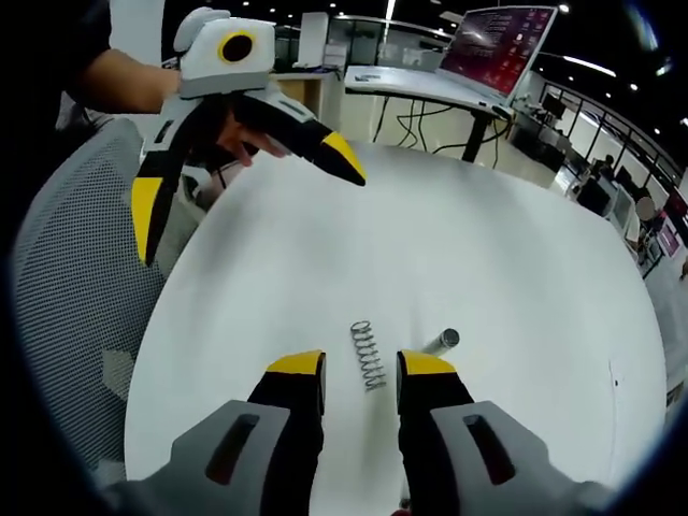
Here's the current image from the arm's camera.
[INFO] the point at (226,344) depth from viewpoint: 5.8 inches
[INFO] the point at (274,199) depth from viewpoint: 10.5 inches
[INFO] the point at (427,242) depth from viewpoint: 9.5 inches
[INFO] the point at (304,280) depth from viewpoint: 7.7 inches
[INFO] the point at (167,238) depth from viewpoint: 7.5 inches
